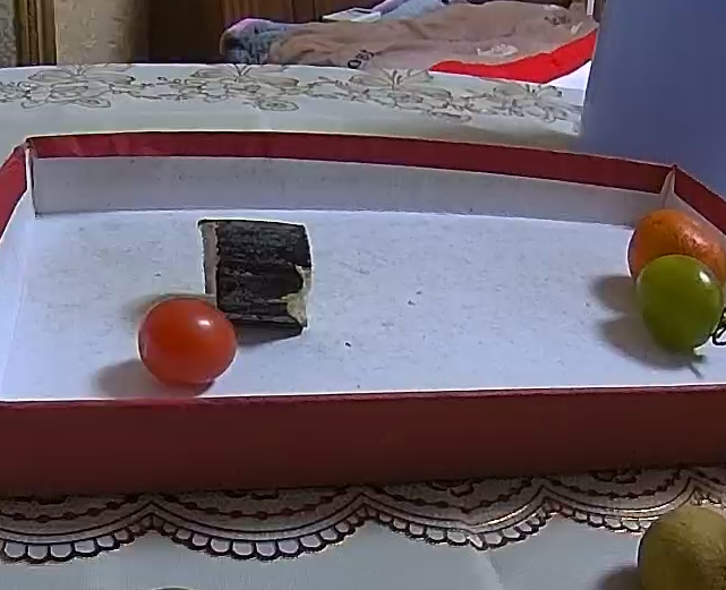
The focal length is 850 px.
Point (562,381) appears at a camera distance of 11.1 inches.
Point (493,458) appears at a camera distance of 8.6 inches.
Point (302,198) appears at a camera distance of 14.8 inches.
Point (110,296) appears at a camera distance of 11.4 inches.
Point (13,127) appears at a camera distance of 18.4 inches.
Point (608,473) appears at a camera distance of 9.4 inches.
